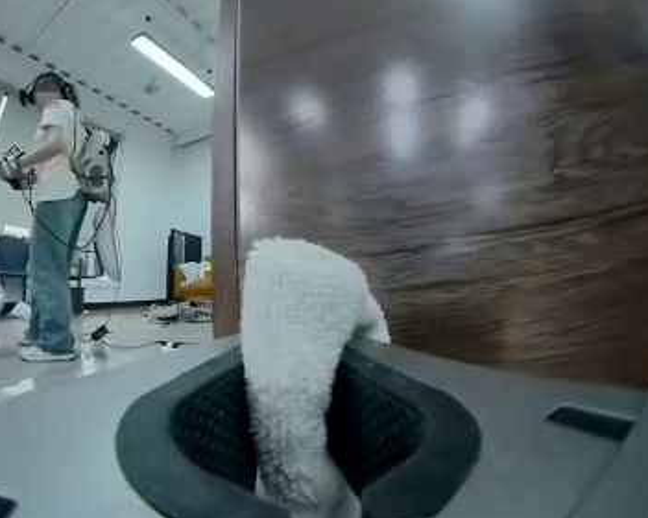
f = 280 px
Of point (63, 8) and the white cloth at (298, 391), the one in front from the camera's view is the white cloth at (298, 391).
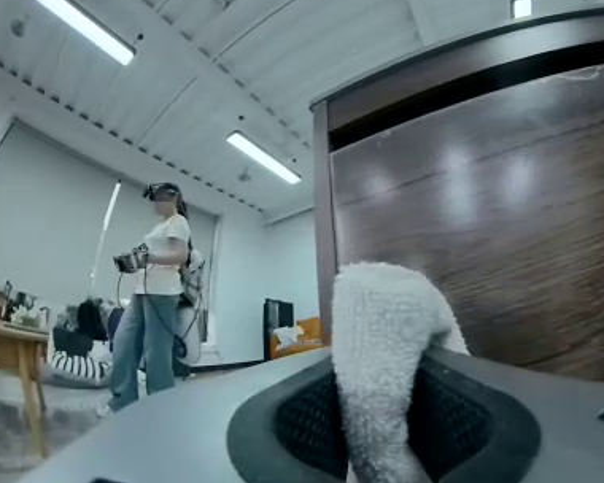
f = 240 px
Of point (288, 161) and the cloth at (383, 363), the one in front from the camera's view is the cloth at (383, 363).
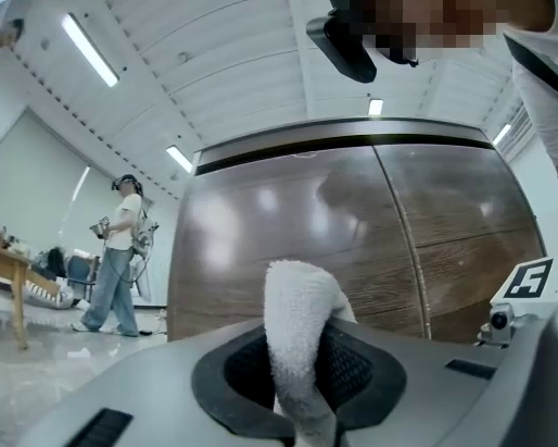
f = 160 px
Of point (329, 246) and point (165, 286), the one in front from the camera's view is point (329, 246).
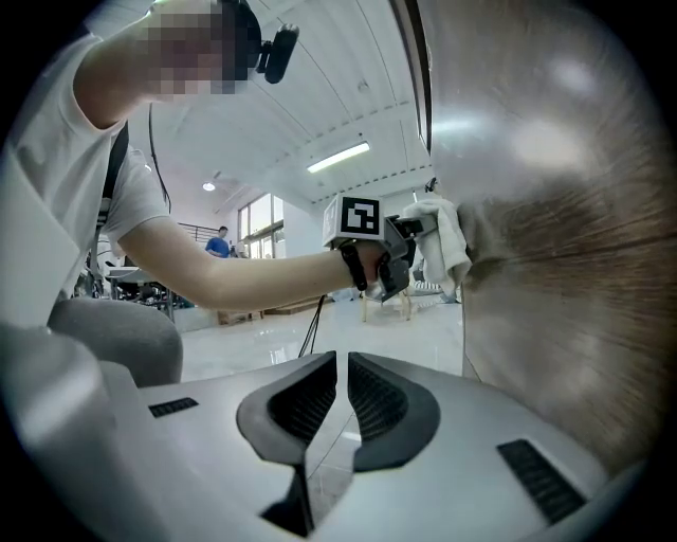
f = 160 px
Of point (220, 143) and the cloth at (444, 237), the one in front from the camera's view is the cloth at (444, 237).
